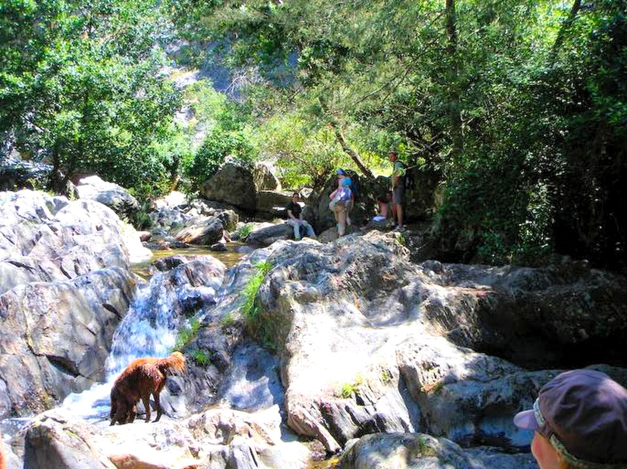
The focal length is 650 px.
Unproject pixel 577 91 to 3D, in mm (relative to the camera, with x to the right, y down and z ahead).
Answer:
(3632, -1965, 8930)

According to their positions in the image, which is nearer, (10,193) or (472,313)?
(472,313)

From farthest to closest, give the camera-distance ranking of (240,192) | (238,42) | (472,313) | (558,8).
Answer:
(240,192) → (238,42) → (558,8) → (472,313)

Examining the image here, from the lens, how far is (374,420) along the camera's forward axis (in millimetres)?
5852

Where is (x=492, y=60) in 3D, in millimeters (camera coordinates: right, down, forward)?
(2951, -2863, 10672)

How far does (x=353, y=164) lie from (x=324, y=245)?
12.4 meters

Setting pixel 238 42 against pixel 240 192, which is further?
pixel 240 192

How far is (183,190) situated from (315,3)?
560 inches

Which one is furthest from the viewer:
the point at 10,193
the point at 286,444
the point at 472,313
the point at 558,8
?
the point at 10,193

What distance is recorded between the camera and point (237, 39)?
21891 millimetres

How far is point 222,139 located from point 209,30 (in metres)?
7.35

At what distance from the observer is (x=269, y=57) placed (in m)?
21.2

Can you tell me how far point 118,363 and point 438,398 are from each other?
19.2 ft

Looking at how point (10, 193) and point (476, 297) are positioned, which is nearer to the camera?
point (476, 297)

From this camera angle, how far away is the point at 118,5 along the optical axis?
2791 centimetres

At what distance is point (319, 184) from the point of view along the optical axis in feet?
72.6

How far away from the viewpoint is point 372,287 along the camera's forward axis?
26.3 feet

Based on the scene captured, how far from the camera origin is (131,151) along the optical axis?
2642cm

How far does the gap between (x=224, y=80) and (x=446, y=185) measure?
1454 inches

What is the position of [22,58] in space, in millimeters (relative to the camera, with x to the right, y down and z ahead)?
(-10936, -6620, 24406)

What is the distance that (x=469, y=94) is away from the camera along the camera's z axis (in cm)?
1095

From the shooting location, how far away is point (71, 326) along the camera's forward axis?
9.54 m

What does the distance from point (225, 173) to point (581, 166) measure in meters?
19.2
